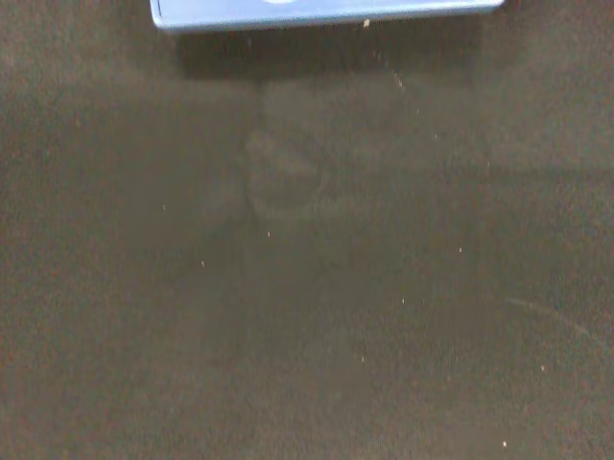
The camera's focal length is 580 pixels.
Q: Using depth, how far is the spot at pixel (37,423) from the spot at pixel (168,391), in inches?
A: 2.2 inches
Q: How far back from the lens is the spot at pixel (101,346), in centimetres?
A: 25.8 centimetres
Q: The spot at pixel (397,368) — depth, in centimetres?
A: 25.6 centimetres
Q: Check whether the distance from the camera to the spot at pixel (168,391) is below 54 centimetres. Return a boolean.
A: true
